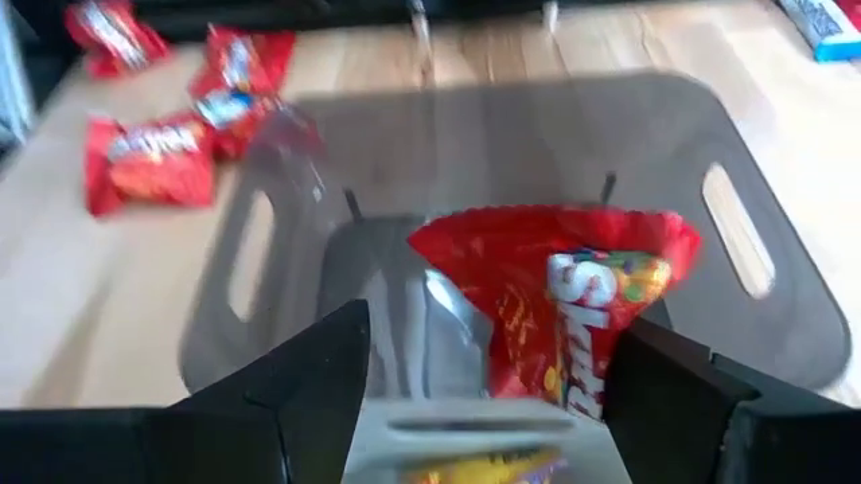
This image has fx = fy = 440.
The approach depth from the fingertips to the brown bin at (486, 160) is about 131 mm.
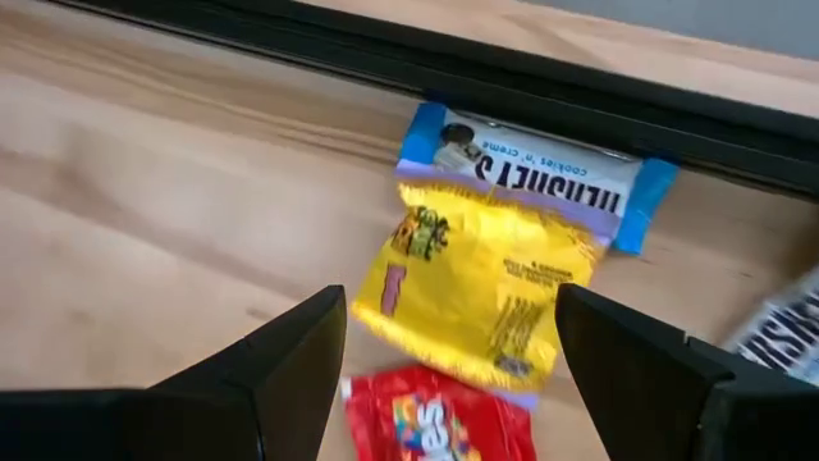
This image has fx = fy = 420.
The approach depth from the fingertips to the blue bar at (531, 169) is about 48 mm.
